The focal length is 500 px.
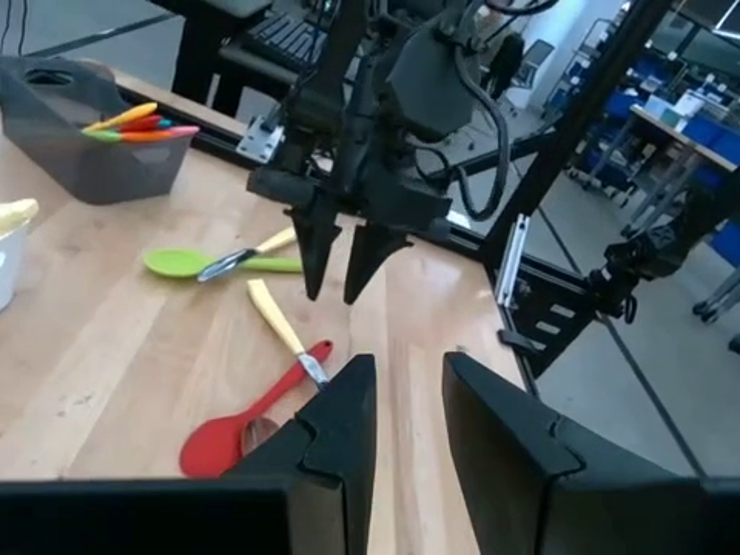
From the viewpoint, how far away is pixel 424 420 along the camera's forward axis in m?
0.494

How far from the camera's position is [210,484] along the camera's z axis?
0.117 ft

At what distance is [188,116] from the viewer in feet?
2.578

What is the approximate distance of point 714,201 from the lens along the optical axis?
0.788 metres

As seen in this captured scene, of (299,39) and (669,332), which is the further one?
(669,332)

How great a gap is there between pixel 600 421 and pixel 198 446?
2287 millimetres

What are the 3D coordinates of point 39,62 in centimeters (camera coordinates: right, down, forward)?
(-39.7, -25.8, 58.6)

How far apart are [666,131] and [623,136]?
1.993ft

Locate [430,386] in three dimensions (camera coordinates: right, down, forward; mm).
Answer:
(66, 118, 541)

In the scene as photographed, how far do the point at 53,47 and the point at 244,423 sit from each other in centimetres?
328.3

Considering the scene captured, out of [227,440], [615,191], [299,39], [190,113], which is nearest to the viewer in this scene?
[227,440]

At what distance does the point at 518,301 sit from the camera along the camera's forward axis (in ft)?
2.929

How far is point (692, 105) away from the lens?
480.6 cm

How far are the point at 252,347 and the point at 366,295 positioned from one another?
0.641ft

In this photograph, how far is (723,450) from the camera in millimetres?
2480

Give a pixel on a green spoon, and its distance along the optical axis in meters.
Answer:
[196, 261], 0.519 meters

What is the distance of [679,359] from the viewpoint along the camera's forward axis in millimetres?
3115

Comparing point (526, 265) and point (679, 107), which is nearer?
point (526, 265)
